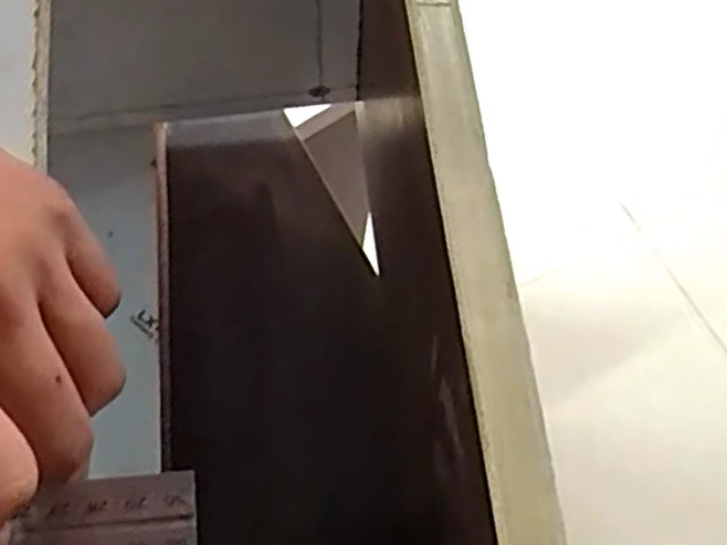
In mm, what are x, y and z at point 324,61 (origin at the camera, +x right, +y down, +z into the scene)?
(-23, -118, 464)

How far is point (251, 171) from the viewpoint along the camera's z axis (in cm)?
51.7

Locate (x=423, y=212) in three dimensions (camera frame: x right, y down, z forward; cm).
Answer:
(5.6, -5.9, 81.6)

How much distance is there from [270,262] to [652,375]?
100.7 cm

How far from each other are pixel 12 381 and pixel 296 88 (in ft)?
1.056

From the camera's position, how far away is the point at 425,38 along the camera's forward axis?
10.76 inches

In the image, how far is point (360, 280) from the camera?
502 millimetres

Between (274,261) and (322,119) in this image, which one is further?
(322,119)

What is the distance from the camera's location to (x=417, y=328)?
1.611ft

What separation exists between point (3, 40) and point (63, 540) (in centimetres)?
15.9

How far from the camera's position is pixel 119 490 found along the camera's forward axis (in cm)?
22.0

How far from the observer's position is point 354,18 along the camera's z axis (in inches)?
17.14

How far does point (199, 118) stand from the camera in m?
0.522

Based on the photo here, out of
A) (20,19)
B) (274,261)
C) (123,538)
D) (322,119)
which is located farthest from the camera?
(322,119)

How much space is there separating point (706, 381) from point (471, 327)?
1245 mm

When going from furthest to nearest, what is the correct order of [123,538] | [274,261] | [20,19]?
[274,261], [20,19], [123,538]

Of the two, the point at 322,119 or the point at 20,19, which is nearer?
the point at 20,19

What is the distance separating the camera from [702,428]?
1339 millimetres

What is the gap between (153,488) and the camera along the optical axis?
8.70 inches

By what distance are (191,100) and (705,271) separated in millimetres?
1172

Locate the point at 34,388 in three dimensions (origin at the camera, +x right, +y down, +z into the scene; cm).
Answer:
(-8.2, 2.9, 20.6)

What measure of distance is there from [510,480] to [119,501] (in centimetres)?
10.1

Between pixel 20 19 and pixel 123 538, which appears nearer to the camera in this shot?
pixel 123 538
